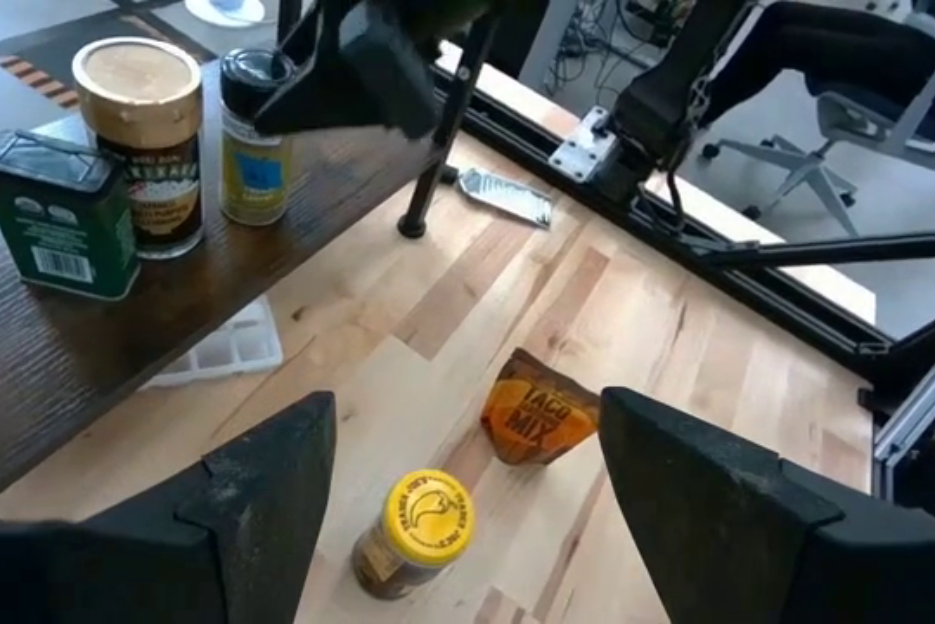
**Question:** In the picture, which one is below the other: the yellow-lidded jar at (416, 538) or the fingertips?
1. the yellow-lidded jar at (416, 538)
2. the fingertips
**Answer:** 1

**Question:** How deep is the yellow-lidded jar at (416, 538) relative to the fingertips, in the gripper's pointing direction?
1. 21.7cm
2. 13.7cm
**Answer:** 2

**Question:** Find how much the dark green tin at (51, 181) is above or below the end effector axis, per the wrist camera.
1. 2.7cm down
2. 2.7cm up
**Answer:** 2

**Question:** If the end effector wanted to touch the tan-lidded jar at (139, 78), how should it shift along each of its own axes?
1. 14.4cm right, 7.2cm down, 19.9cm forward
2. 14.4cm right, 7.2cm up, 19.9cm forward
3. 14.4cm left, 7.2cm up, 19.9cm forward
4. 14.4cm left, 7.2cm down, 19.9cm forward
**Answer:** 3

